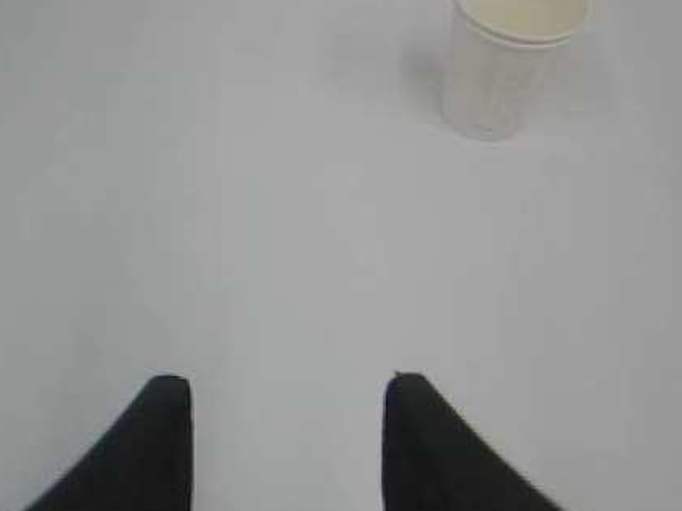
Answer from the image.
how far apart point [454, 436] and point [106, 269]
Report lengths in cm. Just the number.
33.0

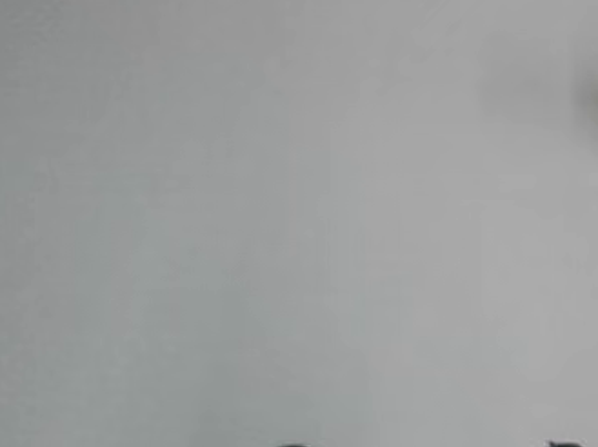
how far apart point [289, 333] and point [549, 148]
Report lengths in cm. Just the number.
18.2

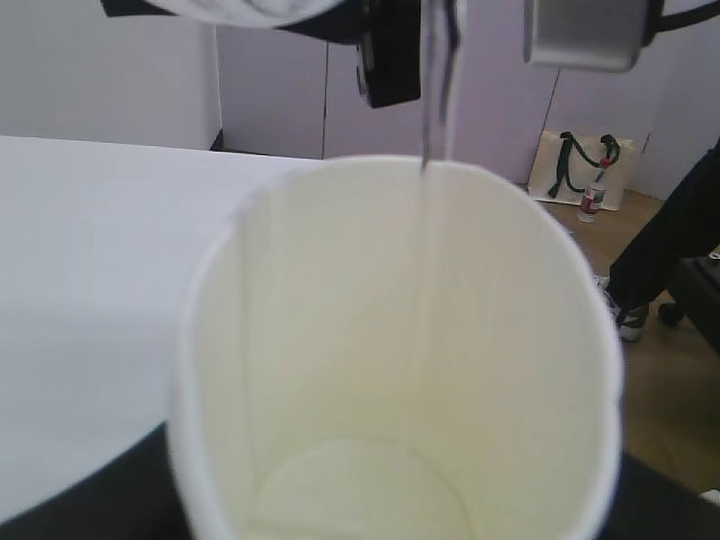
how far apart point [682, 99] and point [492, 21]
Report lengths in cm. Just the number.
81.0

